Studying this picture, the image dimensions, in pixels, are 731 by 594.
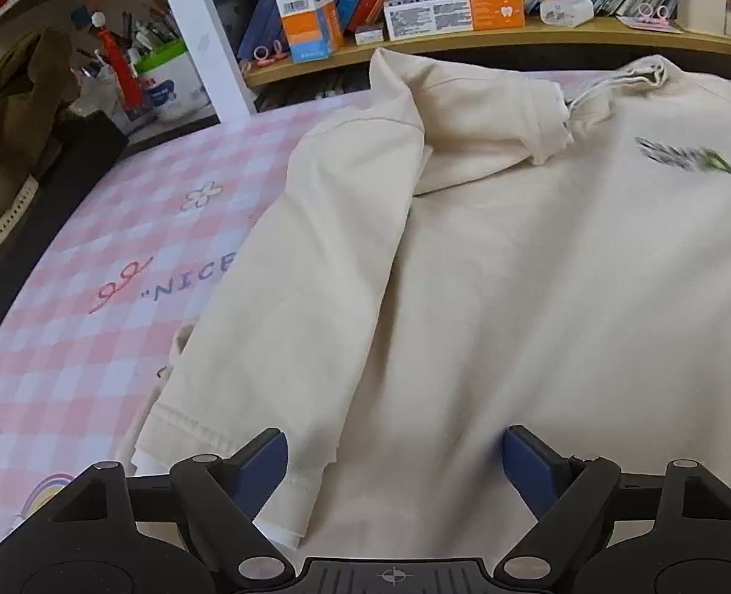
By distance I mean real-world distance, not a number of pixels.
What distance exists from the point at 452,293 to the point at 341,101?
29.7 cm

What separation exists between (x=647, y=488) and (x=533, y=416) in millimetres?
87

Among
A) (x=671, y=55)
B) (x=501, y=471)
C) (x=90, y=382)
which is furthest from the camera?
(x=671, y=55)

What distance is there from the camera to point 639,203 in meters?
0.230

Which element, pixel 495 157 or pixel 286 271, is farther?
pixel 495 157

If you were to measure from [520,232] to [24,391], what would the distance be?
353mm

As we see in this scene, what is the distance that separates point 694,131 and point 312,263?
0.312m

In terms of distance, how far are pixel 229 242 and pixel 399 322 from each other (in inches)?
5.88

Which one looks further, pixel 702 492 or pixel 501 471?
pixel 501 471

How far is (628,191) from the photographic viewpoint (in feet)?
0.781

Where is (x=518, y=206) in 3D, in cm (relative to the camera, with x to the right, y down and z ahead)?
(8.9, -5.3, 25.0)

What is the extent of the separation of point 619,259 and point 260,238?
0.615 ft

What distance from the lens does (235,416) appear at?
174mm

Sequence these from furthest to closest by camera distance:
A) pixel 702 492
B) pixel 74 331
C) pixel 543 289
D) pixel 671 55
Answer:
1. pixel 671 55
2. pixel 74 331
3. pixel 543 289
4. pixel 702 492

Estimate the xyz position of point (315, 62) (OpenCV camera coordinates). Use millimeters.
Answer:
(-57, -251, 438)

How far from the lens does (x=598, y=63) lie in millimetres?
407

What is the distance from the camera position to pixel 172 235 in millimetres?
332

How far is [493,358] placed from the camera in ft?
0.610

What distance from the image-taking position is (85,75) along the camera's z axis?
1.945 ft

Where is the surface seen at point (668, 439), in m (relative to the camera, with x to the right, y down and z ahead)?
(0.116, 0.054, 0.139)

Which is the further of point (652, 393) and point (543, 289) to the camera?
point (543, 289)

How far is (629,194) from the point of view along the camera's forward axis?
0.237 metres

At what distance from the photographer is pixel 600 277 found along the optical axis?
201 millimetres
